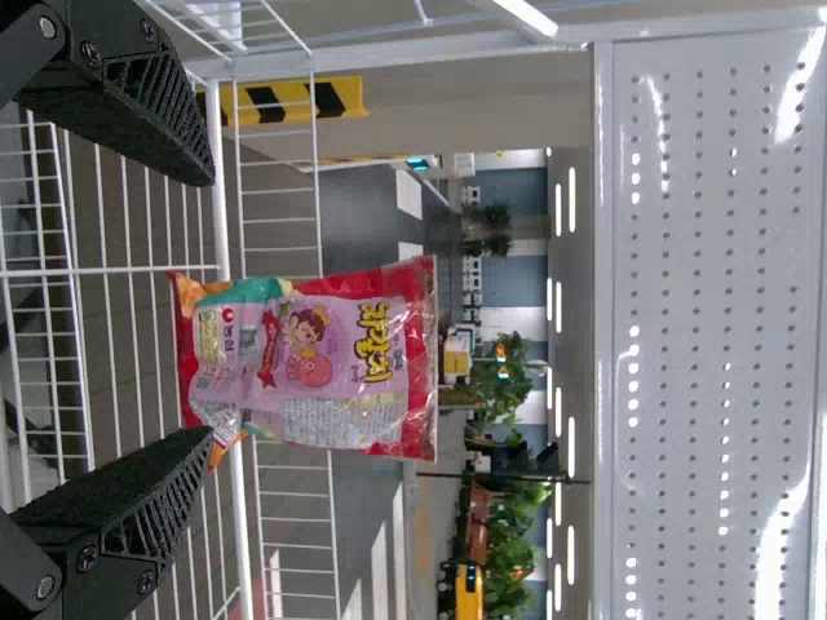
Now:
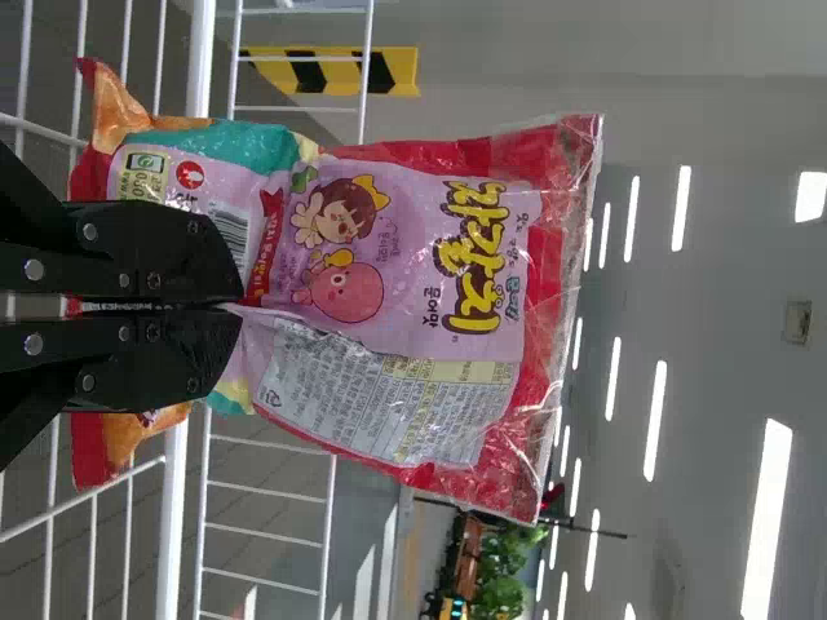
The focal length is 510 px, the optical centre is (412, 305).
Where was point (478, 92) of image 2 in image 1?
[419, 108]
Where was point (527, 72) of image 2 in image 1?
[459, 88]
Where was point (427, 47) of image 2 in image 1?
[369, 74]
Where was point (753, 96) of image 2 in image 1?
hidden
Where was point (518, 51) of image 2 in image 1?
[449, 70]
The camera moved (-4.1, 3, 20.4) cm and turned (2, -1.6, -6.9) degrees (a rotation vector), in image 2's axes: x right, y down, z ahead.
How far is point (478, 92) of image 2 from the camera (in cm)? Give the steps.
Same point in image 1: (419, 108)
Lens distortion: small
Without the rotation = (419, 108) rotated by (-2, 1.6, 6.9) degrees = (455, 131)
Disparity in y = 131 - 92 = 39 px
Pixels from centre = 131 - 305 = -174 px
Depth = (focal length · move down - pixels from centre · move ahead) / disparity = (510 · 3 - (-174) · 20.4) / 39 = (1530 - (-3549.6)) / 39 = 5079.6 / 39 = 130.2 cm
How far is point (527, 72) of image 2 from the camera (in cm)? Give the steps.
Same point in image 1: (459, 88)
Lens distortion: small
Without the rotation = (459, 88) rotated by (-2, 1.6, 6.9) degrees = (497, 116)
Disparity in y = 116 - 72 = 44 px
Pixels from centre = 116 - 305 = -189 px
Depth = (focal length · move down - pixels from centre · move ahead) / disparity = (510 · 3 - (-189) · 20.4) / 44 = (1530 - (-3855.6)) / 44 = 5385.6 / 44 = 122.4 cm
